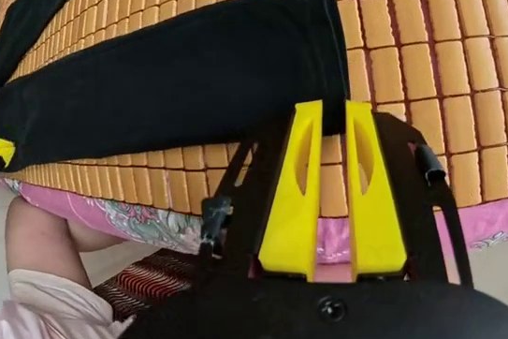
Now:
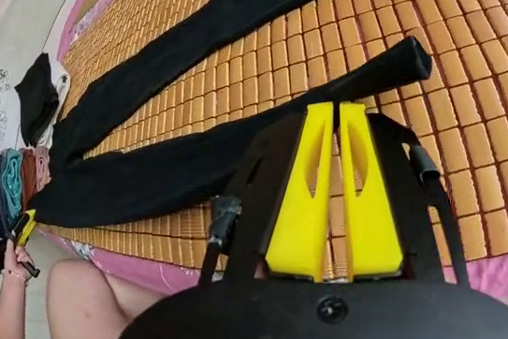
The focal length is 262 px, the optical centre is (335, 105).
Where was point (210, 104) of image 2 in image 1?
[102, 13]
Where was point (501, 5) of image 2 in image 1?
out of view
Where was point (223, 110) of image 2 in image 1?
[112, 19]
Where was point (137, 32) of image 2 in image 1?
out of view
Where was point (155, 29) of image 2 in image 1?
out of view
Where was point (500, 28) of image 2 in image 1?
out of view
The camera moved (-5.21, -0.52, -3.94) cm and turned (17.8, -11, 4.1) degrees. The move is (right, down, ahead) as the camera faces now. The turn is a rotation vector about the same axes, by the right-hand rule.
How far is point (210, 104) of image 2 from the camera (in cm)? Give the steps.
In image 1: (102, 13)
Lens distortion: too large to triangulate
Depth: about 30.0 cm
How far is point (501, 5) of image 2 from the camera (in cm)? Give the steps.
In image 1: out of view, so can't triangulate
Depth: about 21.7 cm
